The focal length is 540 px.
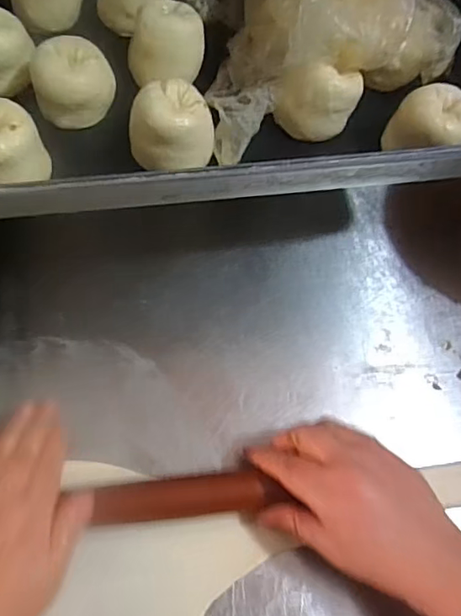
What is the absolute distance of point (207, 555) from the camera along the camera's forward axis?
37.6 cm

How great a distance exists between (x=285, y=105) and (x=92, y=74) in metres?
0.146

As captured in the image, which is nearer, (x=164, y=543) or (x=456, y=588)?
(x=456, y=588)

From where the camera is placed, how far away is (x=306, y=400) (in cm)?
44.4

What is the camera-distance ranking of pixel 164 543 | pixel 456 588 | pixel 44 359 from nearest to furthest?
pixel 456 588
pixel 164 543
pixel 44 359

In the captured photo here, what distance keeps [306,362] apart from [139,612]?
230 mm

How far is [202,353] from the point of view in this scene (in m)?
0.454

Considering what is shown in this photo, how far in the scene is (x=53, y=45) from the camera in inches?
15.12

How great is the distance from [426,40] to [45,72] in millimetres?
294

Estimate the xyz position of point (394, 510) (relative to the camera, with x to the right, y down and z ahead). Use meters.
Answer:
(0.098, 0.123, 0.333)

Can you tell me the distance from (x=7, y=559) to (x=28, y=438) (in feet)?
0.265

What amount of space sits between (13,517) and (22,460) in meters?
0.040

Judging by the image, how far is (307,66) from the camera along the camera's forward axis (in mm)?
398

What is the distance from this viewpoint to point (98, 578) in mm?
358

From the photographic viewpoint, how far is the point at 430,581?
1.042 feet

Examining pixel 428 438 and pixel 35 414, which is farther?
pixel 428 438

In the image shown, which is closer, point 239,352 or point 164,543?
point 164,543

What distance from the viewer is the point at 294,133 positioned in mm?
425

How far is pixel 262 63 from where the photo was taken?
0.417 meters

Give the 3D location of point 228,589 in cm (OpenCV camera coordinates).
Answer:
(-0.2, 19.4, 36.8)

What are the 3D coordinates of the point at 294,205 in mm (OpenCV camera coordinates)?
(104, -171, 917)

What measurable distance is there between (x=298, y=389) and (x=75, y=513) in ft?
0.665

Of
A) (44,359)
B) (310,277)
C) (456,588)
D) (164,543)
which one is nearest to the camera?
(456,588)
